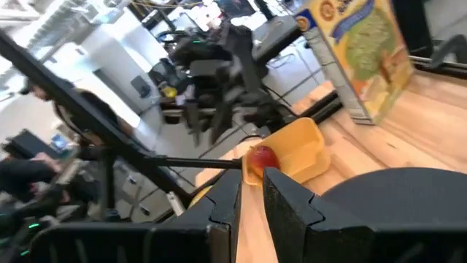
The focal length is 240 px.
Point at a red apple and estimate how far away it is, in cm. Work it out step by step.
Position in the image: (261, 156)
Edges: (249, 166), (275, 154)
Apparent size = sqrt((275 - 249)**2 + (166 - 154)**2) = 29 px
Real size ~ 7.5 cm
Depth = focal length * real size / apparent size = 240 * 7.5 / 29 = 62.1 cm
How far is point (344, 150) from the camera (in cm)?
54.9
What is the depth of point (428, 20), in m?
1.30
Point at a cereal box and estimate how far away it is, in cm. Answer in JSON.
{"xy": [349, 28], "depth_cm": 48.0}
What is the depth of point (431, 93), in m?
0.51
